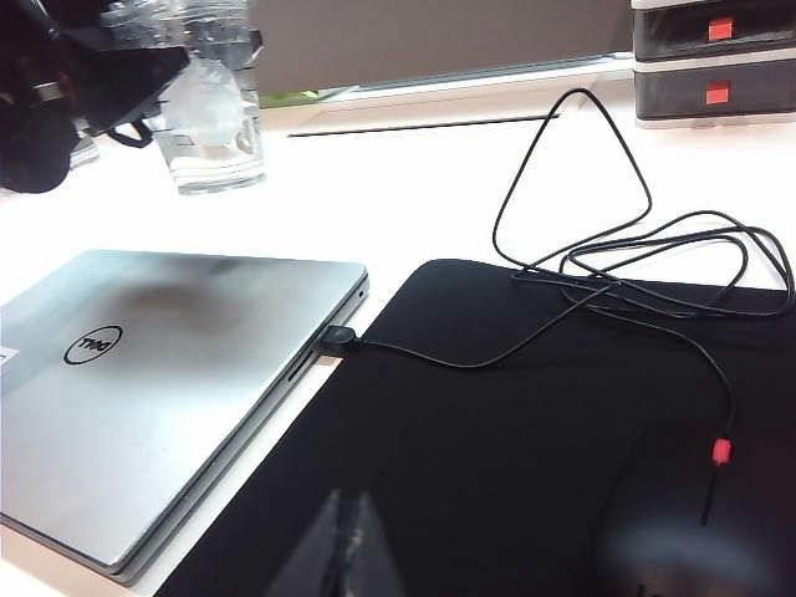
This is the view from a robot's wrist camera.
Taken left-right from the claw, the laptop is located 15.8 centimetres to the left.
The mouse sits 13.3 centimetres from the gripper's fingertips.
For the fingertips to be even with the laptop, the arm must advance 21.8 centimetres.
